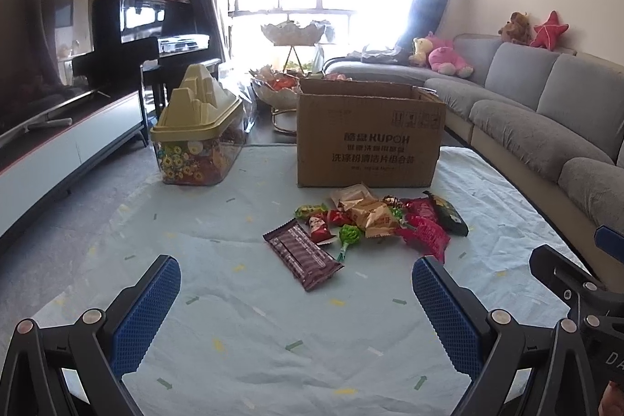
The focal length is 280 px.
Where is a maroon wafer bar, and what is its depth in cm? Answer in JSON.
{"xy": [305, 259], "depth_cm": 29.3}
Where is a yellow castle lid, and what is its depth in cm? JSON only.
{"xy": [198, 112], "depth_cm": 41.7}
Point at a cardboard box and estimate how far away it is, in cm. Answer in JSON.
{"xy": [359, 131], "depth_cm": 39.9}
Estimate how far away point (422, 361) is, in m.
0.186
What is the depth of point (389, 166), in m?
0.427
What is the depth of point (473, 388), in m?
0.039
